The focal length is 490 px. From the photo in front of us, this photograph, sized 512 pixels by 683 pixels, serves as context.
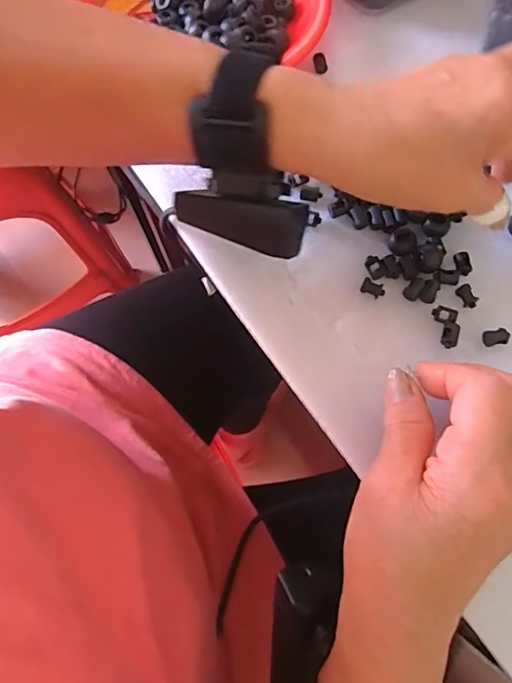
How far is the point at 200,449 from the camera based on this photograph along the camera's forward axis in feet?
1.533

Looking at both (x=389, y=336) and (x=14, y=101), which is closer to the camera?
(x=14, y=101)

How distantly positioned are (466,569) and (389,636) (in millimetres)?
41

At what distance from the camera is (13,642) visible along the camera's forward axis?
0.676 ft

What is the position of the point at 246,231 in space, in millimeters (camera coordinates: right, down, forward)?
(-4, -61, 270)

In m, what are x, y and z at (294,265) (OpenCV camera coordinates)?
(0.025, -0.048, 0.305)

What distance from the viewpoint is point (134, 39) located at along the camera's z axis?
21.5 cm

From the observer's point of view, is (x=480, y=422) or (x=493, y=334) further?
(x=493, y=334)

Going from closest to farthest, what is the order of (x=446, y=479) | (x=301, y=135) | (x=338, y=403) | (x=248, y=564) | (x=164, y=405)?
(x=446, y=479)
(x=301, y=135)
(x=338, y=403)
(x=248, y=564)
(x=164, y=405)

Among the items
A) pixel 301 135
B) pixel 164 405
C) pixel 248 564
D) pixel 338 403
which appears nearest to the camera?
pixel 301 135

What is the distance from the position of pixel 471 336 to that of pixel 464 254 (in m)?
0.052

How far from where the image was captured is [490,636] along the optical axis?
232 millimetres

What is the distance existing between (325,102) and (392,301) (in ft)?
0.415

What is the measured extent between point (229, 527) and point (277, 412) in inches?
22.12

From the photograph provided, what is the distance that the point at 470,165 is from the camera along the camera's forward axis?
213mm

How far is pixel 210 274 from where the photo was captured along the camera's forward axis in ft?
1.014

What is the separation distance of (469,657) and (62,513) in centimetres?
37.0

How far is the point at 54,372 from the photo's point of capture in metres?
0.447

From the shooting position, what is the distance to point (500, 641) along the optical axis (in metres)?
0.231

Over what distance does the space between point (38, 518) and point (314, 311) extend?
0.176m

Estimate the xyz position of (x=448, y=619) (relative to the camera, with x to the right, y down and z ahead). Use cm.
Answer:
(8.1, 11.5, 20.5)

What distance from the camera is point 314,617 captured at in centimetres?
26.2

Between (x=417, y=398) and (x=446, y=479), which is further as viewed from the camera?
(x=417, y=398)
